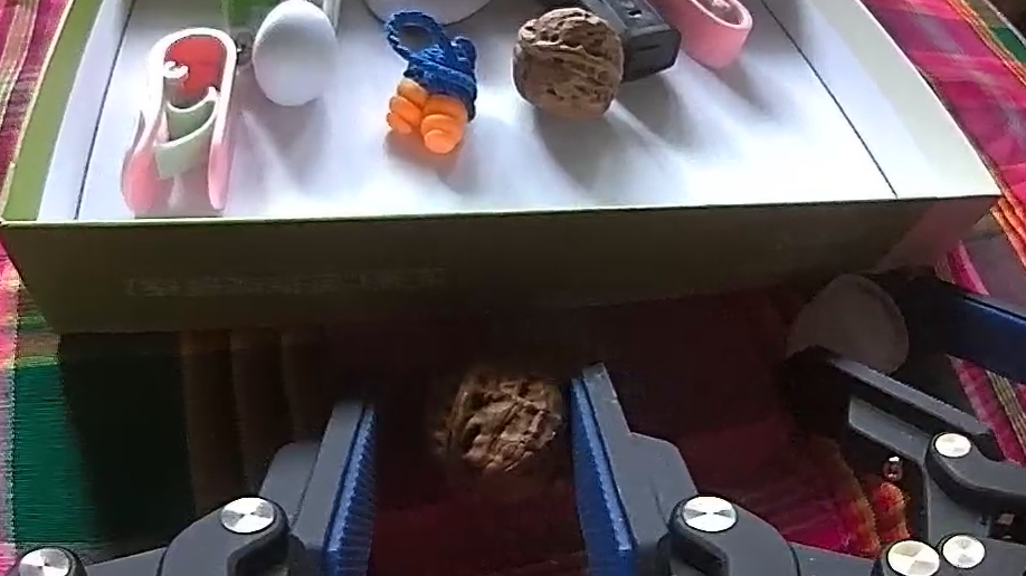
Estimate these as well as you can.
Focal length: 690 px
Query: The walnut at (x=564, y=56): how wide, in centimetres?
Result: Around 2.8 cm across.
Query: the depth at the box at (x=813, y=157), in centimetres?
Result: The box at (x=813, y=157) sits about 20.1 cm away.
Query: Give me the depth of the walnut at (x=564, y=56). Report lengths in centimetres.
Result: Estimated at 16.7 cm.
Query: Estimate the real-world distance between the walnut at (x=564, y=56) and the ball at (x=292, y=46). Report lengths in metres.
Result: ~0.066 m
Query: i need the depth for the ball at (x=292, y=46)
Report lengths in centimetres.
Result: 15.5 cm from the camera.
